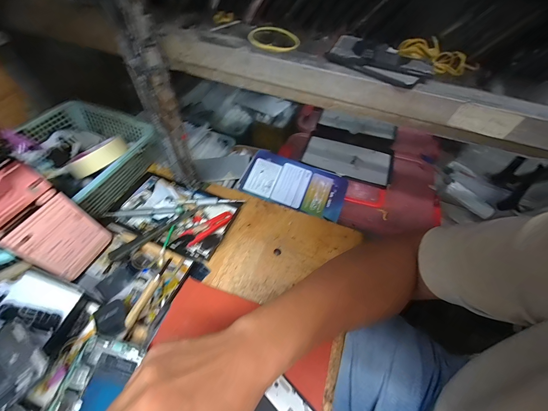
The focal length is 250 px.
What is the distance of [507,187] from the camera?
506 millimetres

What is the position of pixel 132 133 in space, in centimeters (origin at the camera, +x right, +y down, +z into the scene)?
(-24.6, -12.5, 43.4)

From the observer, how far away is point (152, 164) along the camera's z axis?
456 millimetres

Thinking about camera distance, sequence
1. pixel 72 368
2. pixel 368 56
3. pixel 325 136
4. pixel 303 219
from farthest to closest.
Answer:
pixel 325 136
pixel 303 219
pixel 72 368
pixel 368 56

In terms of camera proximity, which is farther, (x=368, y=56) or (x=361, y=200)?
(x=361, y=200)

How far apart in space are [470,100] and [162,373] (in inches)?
13.02

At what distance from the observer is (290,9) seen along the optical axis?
0.896 ft

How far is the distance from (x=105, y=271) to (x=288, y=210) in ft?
0.909

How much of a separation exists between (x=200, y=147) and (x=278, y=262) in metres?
0.398

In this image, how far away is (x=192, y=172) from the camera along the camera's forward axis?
0.419m

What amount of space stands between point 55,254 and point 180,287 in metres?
0.154

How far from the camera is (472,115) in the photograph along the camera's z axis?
221 millimetres

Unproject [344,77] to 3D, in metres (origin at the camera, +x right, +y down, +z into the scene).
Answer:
(0.067, -0.121, 0.236)

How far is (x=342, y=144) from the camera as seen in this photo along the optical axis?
0.549m

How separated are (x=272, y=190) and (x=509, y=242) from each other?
315mm

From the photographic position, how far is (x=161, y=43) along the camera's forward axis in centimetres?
27.3

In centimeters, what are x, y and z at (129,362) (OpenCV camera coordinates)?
(-15.4, 16.7, 26.6)

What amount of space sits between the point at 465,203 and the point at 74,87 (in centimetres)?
98.2

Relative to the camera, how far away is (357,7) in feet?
0.815

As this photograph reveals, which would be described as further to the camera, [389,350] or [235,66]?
[389,350]

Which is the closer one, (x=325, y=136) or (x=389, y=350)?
(x=389, y=350)

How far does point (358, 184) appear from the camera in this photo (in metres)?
0.485

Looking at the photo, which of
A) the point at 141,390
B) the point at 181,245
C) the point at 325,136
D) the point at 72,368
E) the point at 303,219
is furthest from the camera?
the point at 325,136
